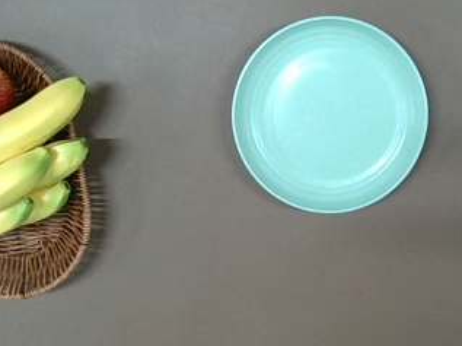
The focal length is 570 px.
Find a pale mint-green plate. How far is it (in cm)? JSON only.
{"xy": [328, 116], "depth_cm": 59.3}
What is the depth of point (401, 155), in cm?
59.0
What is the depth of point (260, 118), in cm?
58.9
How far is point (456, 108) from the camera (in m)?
0.593
